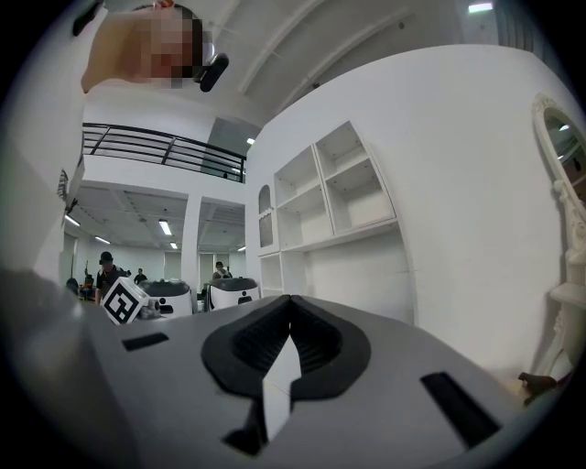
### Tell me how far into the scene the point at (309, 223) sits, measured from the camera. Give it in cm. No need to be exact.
108

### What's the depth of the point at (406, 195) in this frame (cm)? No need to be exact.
60

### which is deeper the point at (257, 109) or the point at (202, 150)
point at (257, 109)

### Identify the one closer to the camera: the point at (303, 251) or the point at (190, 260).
point at (303, 251)

